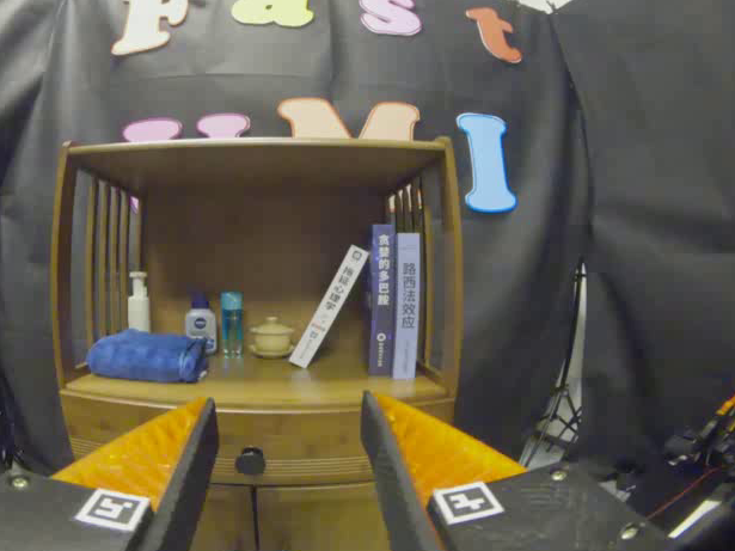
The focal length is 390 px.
Distance (the folded blue towel located at x=147, y=356, point x=375, y=30) (cm) ... 118.5
white pump bottle (x, y) ... x=139, y=301
the small dark-capped bottle depth (cm) ... 72.0
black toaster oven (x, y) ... not visible
